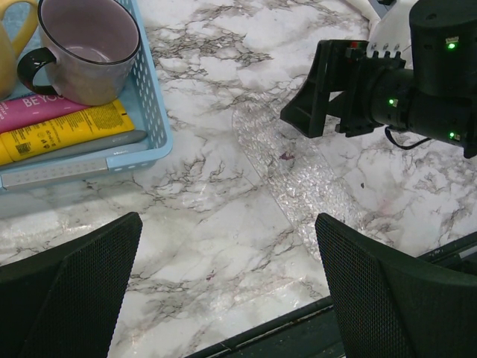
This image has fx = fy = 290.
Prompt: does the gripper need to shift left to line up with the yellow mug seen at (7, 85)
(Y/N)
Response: Y.

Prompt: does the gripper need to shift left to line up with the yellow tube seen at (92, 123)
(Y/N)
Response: Y.

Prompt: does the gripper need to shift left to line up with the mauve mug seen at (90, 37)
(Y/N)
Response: Y.

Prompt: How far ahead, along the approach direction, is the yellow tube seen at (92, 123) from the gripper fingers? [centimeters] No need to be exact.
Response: 18 centimeters forward.

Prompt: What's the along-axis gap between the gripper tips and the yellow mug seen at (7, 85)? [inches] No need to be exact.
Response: Something like 7 inches.

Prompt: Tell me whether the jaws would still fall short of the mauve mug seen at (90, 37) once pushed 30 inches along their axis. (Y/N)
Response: N.

